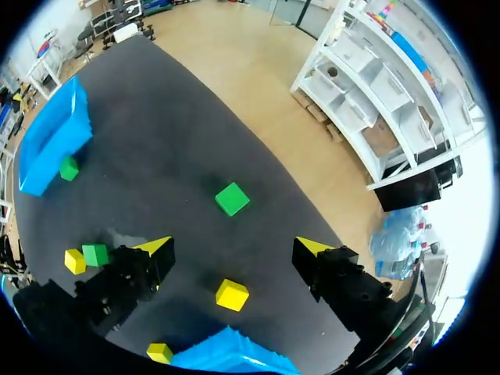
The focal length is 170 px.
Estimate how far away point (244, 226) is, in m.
0.214
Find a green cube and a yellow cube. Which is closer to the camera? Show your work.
Green cube: pixel (231, 199), depth ≈ 19.3 cm
Yellow cube: pixel (231, 296), depth ≈ 16.2 cm
Depths: 16.2 < 19.3
Closer to the camera: yellow cube
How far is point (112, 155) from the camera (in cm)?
21.0
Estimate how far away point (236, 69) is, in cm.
123.2
